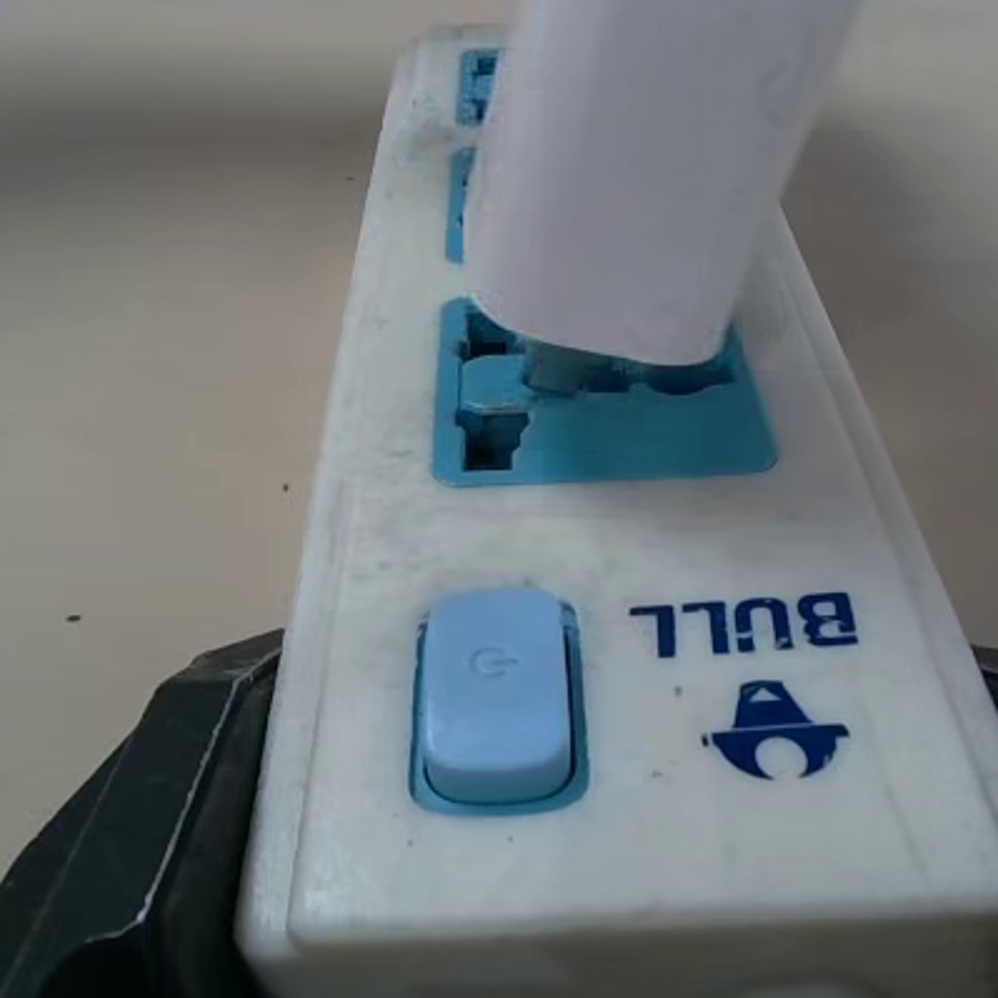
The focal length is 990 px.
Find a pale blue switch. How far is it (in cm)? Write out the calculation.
Position in the image: (493, 696)
Endpoints: (421, 696), (569, 696)
Span in pixels = 569 - 421 = 148 px
Real span ≈ 1.0 cm
Distance from the camera = focal length × real span / span in pixels = 990 × 1.0 / 148 = 6.7 cm
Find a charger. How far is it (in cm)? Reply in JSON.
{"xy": [659, 146], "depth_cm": 6.9}
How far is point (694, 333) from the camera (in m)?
0.08
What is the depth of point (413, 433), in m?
0.09
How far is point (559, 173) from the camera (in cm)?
7.1
